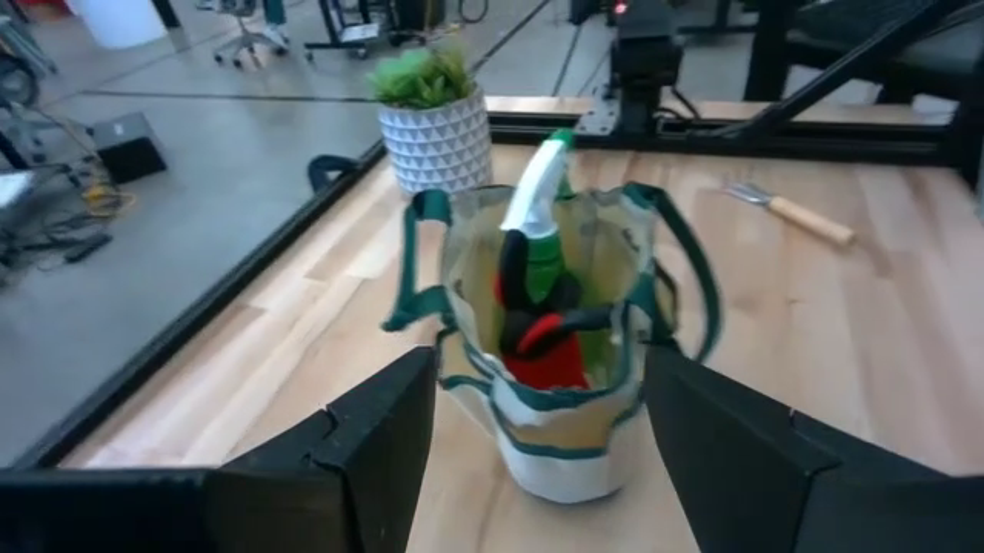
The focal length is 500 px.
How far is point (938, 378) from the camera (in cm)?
36.3
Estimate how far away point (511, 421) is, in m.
0.259
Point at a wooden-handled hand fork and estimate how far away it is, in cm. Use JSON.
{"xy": [832, 231], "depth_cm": 48.2}
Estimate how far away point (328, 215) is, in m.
0.646
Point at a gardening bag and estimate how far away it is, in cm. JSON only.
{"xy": [565, 430], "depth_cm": 25.5}
